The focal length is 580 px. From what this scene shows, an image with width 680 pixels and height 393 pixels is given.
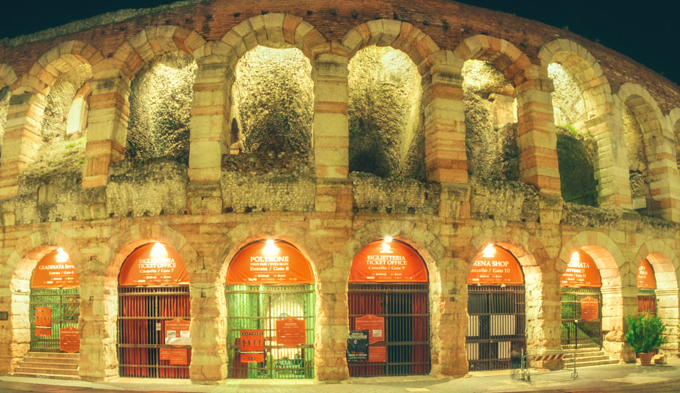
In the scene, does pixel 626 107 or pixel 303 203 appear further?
pixel 626 107

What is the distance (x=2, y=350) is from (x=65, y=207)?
488 centimetres

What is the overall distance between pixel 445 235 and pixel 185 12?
1005 centimetres

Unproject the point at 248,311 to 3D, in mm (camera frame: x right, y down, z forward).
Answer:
(-2579, 3291, 16332)

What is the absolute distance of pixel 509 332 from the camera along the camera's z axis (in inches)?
683

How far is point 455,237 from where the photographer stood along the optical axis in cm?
1615

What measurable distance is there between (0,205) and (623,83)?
2155 cm

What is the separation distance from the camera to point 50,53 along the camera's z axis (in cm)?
1892

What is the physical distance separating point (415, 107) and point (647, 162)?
1051cm

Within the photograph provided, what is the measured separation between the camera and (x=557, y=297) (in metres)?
17.2

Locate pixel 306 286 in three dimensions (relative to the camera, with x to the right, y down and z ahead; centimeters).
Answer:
(-91, 252, 1590)

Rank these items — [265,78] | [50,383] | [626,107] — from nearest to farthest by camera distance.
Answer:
[50,383]
[265,78]
[626,107]

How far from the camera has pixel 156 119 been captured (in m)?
18.9

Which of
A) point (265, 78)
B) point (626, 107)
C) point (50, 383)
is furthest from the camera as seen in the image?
point (626, 107)

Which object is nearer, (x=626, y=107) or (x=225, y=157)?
(x=225, y=157)

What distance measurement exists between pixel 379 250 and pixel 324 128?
3715mm

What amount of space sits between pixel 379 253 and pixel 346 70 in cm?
523

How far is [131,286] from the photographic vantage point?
16.8 m

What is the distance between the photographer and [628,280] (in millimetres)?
18939

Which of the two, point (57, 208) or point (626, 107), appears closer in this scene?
point (57, 208)

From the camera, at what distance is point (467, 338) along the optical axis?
16553mm

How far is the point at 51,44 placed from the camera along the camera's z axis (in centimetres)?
1935

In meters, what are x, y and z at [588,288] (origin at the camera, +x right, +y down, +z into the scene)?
(8.56, 3.17, 19.28)
